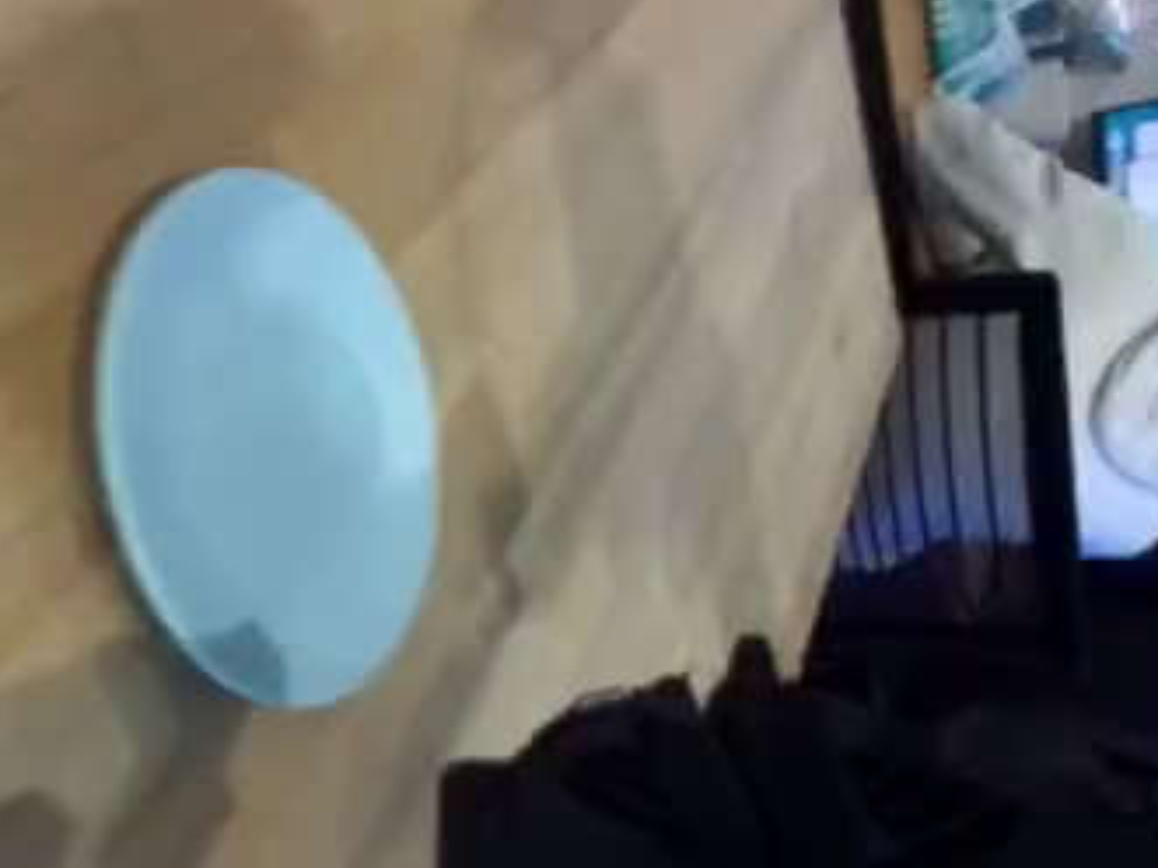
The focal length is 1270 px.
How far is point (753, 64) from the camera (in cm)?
59.9
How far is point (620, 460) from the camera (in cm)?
44.8
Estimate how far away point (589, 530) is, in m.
0.423
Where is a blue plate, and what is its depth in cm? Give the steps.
Pixel: (260, 369)
Endpoints: (255, 168), (279, 703)
Size in pixels = sqrt((279 - 255)**2 + (703 - 168)**2) = 536 px
Actual size ~ 11.3 cm
Depth = focal length * actual size / size in pixels = 1270 * 11.3 / 536 = 26.8 cm
